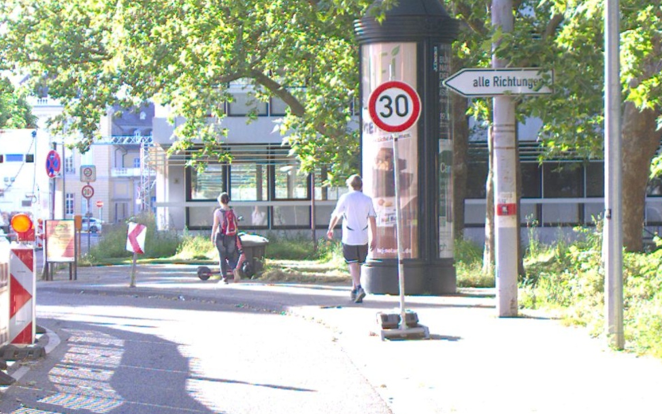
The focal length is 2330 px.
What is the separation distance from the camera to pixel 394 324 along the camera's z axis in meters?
29.2

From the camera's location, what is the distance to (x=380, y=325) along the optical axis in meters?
28.8

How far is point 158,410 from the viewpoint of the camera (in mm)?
18793

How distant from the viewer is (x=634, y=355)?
2258cm

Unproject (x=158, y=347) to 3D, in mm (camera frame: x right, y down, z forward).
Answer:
(-1952, 1577, 26295)

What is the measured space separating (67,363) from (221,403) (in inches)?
187

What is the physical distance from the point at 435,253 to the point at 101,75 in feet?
71.0

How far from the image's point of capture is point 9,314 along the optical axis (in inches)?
778

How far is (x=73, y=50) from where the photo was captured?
5582 centimetres

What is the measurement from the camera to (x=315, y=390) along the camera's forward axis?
68.1ft

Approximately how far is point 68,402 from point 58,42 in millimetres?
36665

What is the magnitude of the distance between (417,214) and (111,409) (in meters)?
18.6

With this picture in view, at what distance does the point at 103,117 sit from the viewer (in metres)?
64.3

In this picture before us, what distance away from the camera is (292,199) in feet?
250

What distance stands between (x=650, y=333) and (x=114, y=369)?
5.56m

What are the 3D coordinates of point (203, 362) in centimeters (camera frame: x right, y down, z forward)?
(-132, 161, 2422)

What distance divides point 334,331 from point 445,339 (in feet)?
13.6

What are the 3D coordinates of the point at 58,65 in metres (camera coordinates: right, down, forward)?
(-7.30, -3.77, 62.27)
